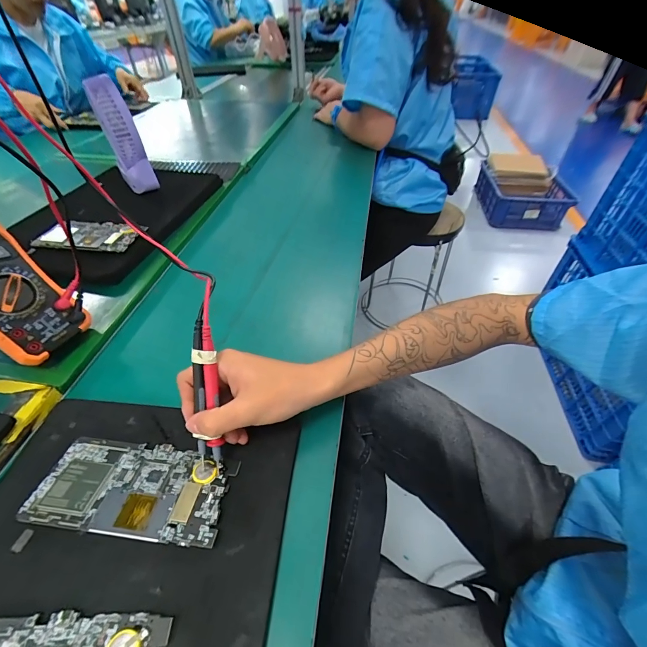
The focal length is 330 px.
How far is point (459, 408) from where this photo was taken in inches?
17.09

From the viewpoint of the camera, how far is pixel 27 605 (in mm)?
224

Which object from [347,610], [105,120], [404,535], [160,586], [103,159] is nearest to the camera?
[160,586]

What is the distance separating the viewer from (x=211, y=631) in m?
0.215

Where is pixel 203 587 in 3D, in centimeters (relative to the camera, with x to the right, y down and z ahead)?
(-8.4, 18.5, 23.1)

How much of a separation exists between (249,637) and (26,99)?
4.876 feet

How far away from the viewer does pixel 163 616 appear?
0.217m

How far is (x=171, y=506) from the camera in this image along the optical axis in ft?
0.845

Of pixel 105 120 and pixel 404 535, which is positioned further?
pixel 404 535

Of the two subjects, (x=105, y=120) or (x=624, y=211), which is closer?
(x=105, y=120)

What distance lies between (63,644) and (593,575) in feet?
1.495

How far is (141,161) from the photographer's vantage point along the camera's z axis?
587mm

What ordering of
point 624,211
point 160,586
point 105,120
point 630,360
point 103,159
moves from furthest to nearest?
point 624,211 > point 103,159 > point 105,120 > point 630,360 > point 160,586

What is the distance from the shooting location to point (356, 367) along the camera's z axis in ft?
1.013

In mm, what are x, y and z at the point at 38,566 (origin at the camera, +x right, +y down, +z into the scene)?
(-210, 178, 241)

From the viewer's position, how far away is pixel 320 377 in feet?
0.950

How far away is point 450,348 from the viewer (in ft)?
1.163

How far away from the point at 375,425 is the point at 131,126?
24.20 inches

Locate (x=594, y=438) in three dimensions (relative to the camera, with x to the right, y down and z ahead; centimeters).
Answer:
(86.3, 36.6, 104.3)

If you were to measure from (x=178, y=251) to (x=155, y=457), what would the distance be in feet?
1.182

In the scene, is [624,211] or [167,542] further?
[624,211]

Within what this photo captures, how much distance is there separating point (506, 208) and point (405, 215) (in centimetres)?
171.5

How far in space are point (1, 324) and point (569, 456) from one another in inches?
57.45
